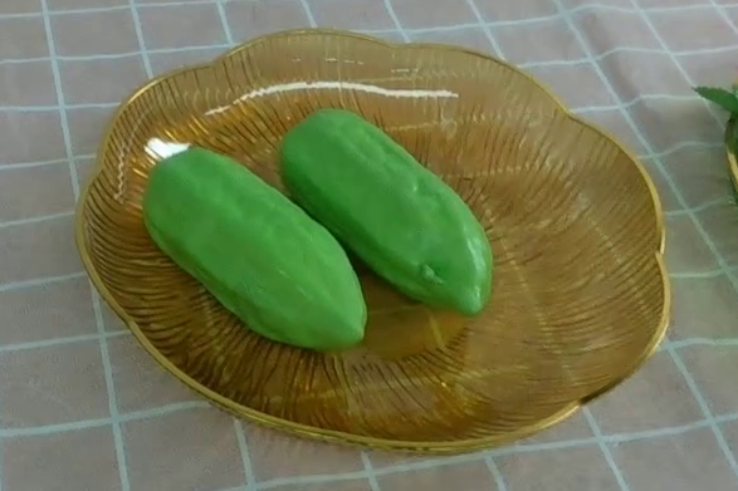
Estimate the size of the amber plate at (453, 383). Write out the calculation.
Real size: about 24.6 cm
Edges: (81, 201), (667, 281)
Apparent size = sqrt((667 - 81)^2 + (281 - 201)^2) = 591 px
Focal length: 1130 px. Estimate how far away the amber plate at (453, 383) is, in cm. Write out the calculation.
Distance = focal length * real size / apparent size = 1130 * 24.6 / 591 = 47.0 cm
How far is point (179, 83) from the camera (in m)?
0.528
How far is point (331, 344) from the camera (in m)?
0.441
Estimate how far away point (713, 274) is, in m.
0.517
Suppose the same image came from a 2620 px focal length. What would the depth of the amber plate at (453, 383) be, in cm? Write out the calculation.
Distance = focal length * real size / apparent size = 2620 * 24.6 / 591 = 109.1 cm
